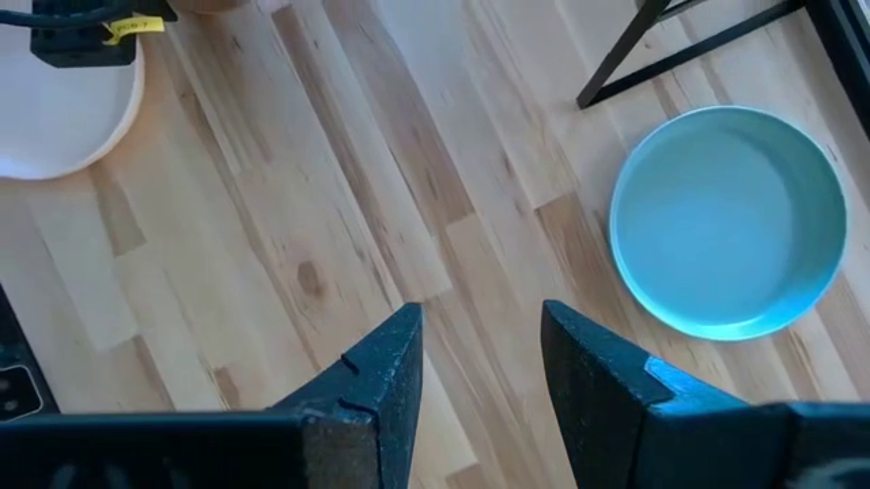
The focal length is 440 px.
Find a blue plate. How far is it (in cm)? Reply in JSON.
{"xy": [729, 203], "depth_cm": 36.8}
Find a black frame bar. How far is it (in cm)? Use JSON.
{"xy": [639, 26], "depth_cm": 24.0}
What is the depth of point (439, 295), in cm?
37.5
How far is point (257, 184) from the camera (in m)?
0.378
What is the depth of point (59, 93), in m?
0.382
